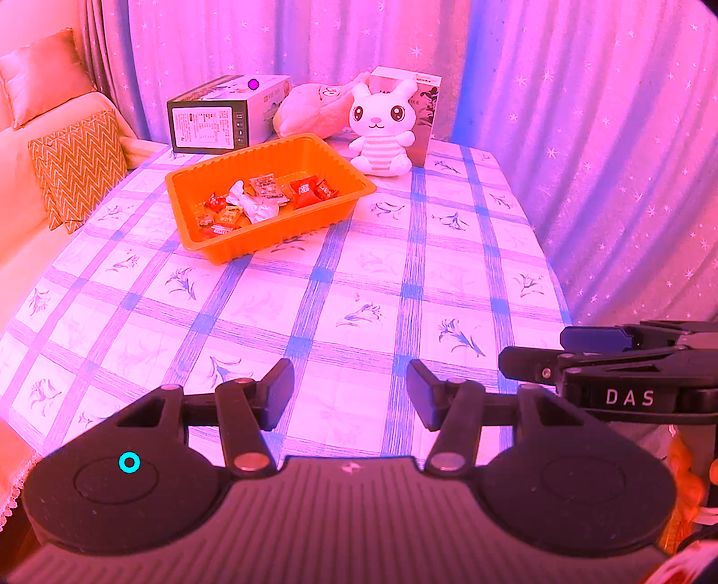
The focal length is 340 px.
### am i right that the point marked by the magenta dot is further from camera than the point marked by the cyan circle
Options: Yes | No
Yes

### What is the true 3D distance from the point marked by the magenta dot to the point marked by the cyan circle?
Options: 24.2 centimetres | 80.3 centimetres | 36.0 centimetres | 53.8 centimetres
80.3 centimetres

